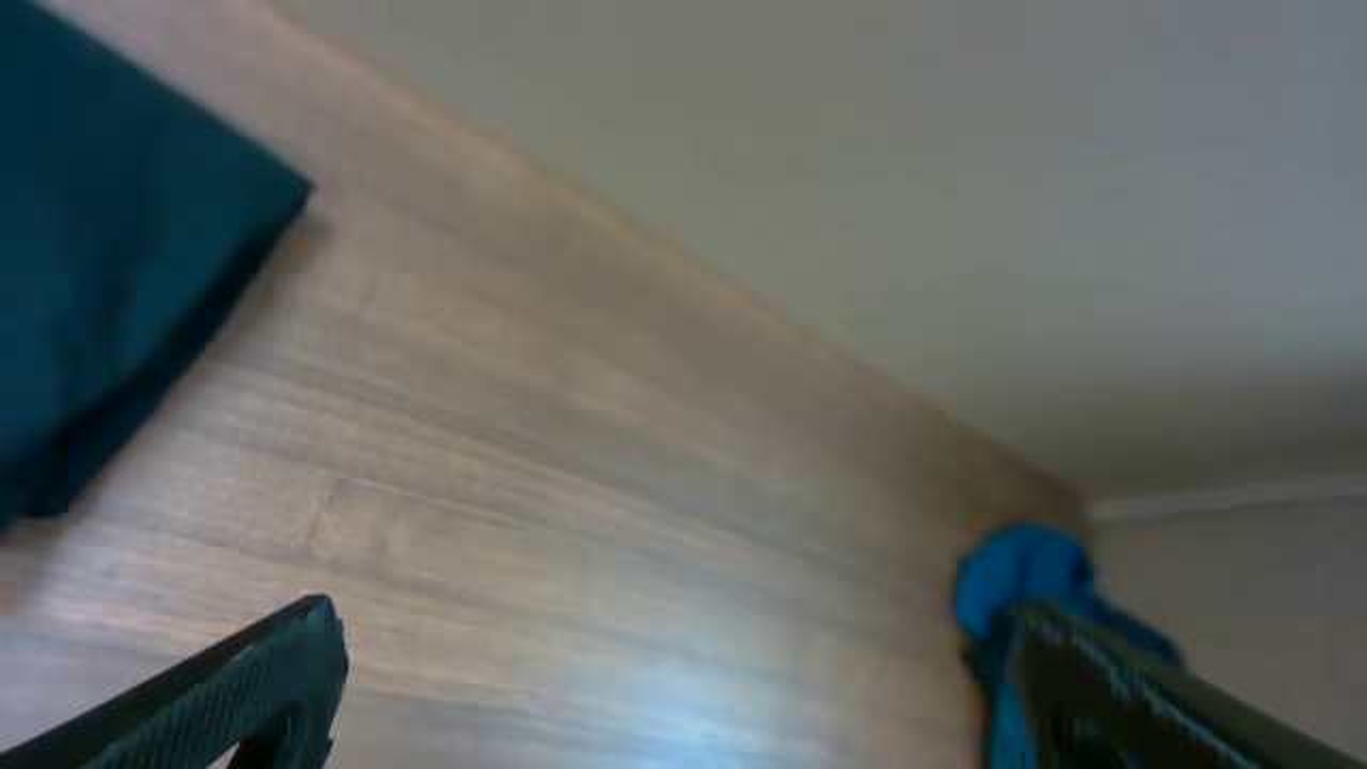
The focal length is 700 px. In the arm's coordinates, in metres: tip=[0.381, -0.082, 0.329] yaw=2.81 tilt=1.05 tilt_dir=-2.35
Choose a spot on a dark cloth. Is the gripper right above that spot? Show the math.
Dark cloth: at (150, 203)
Going straight down, the gripper lands at: (261, 683)
Offset right in the picture ≈ -0.104 m
Offset up in the picture ≈ 0.201 m
Picture right, in the arm's axes = (cos(yaw), sin(yaw)) = (cos(2.81), sin(2.81)) = (-0.946, 0.326)
Picture up, in the arm's axes = (-sin(yaw), cos(yaw)) = (-0.326, -0.946)
Move = offset right · picture right + offset up · picture up = -0.104 · (-0.946, 0.326) + 0.201 · (-0.326, -0.946) = (0.033, -0.224) m
New position = tip + move = (0.381, -0.082) + (0.033, -0.224) = (0.414, -0.306) m
Length of the move = √(0.033² + (-0.224)²) = 0.226 m
Lined up (within 0.02 m)? 0.226 ≥ 0.02, so no
